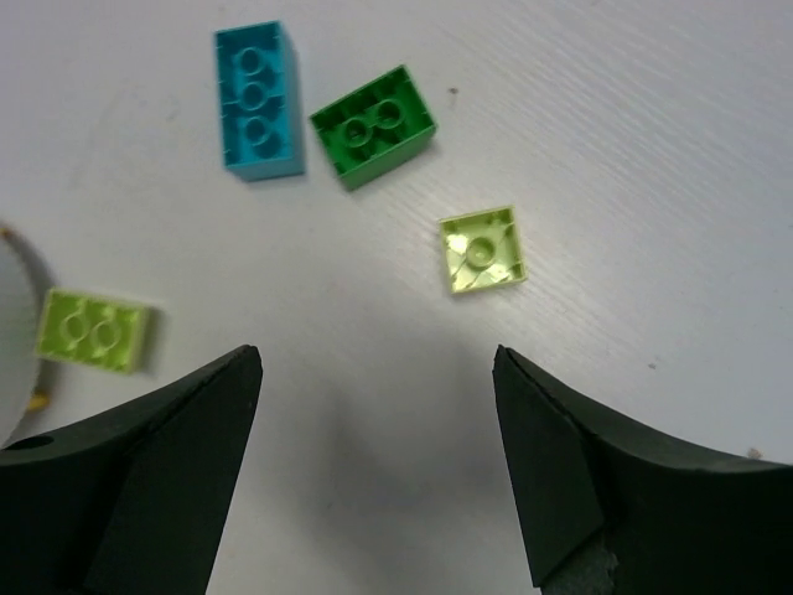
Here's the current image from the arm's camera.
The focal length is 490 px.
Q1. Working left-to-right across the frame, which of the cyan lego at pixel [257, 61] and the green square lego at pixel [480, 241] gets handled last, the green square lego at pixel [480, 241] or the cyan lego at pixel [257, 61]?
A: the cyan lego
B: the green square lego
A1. B

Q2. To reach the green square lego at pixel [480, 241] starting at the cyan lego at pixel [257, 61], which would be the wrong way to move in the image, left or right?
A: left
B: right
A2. A

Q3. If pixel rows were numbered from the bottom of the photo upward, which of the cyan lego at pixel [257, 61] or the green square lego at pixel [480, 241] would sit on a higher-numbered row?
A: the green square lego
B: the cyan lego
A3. B

